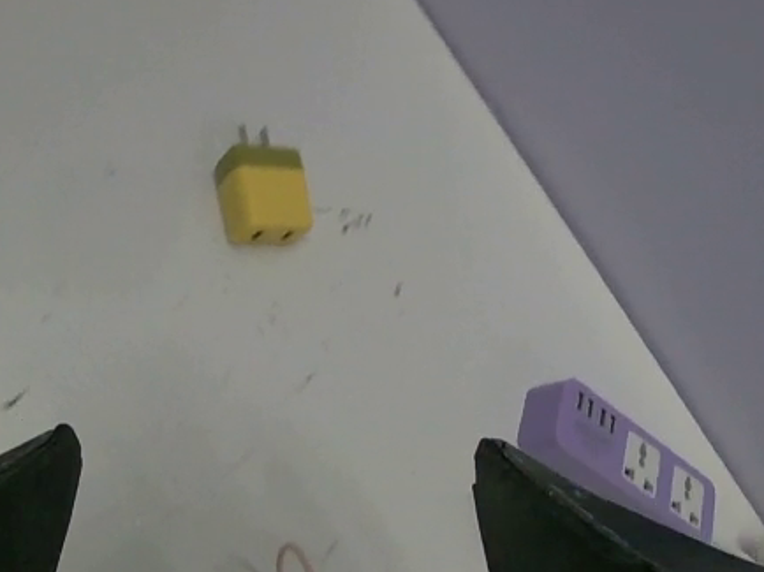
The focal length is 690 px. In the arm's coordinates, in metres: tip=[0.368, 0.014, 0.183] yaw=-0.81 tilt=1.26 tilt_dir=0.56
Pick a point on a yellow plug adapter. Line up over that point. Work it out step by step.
Yellow plug adapter: pixel (259, 178)
Going straight down, the gripper lands at: (67, 518)
Offset right in the picture ≈ 0.067 m
Offset up in the picture ≈ 0.170 m
Picture right, in the arm's axes = (cos(yaw), sin(yaw)) = (cos(-0.81), sin(-0.81)) = (0.689, -0.724)
Picture up, in the arm's axes = (-sin(yaw), cos(yaw)) = (0.724, 0.689)
Move = offset right × picture right + offset up × picture up = 0.067 × (0.689, -0.724) + 0.170 × (0.724, 0.689) = (0.169, 0.069) m
Target = tip + move = (0.368, 0.014) + (0.169, 0.069) = (0.537, 0.083) m
Distance to move = √(0.169² + 0.069²) = 0.183 m
Lined up before moving (within 0.02 m)? 0.183 ≥ 0.02, so no
